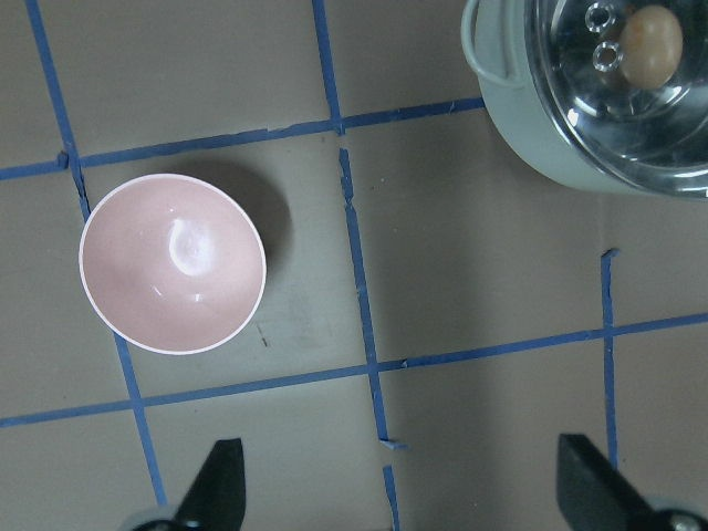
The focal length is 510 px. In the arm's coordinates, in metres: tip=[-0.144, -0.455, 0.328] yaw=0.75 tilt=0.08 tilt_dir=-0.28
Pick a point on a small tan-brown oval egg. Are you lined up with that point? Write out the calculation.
Small tan-brown oval egg: at (653, 35)
Where the gripper would land: (358, 265)
Offset right in the picture: about 0.216 m
Offset up in the picture: about 0.180 m
Picture right, in the arm's axes = (cos(yaw), sin(yaw)) = (cos(0.75), sin(0.75)) = (0.732, 0.682)
Picture up, in the arm's axes = (-sin(yaw), cos(yaw)) = (-0.682, 0.732)
Move = offset right * picture right + offset up * picture up = 0.216 * (0.732, 0.682) + 0.180 * (-0.682, 0.732) = (0.035, 0.279) m
New position = tip + move = (-0.144, -0.455) + (0.035, 0.279) = (-0.109, -0.176) m
Distance to move = sqrt(0.035^2 + 0.279^2) = 0.281 m
Lined up (within 0.02 m)? 0.281 >= 0.02, so no
